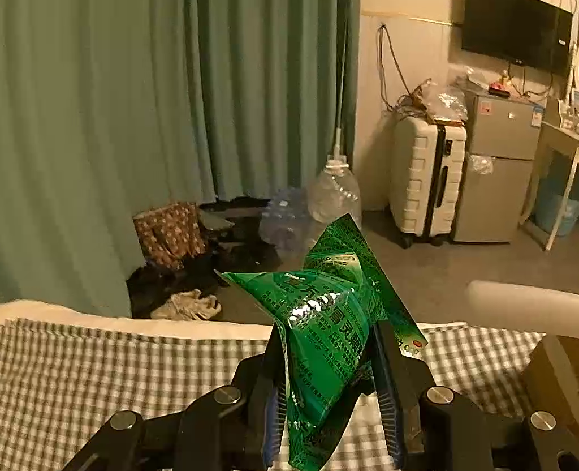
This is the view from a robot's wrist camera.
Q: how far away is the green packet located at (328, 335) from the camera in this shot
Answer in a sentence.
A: Relative to the camera, the green packet located at (328, 335) sits at a depth of 4.0 inches.
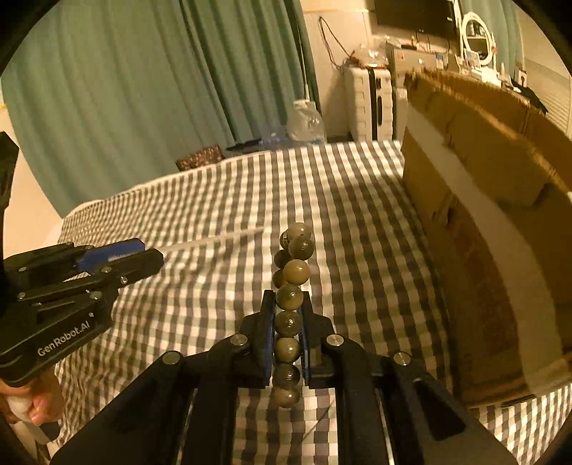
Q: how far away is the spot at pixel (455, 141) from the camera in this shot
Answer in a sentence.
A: Relative to the camera, the spot at pixel (455, 141) sits at a depth of 4.3 inches.
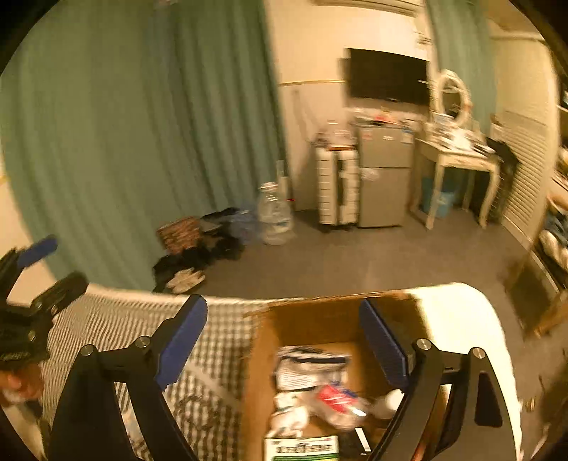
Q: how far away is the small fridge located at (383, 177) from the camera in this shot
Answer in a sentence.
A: Relative to the camera, the small fridge located at (383, 177) sits at a depth of 54.4 inches.
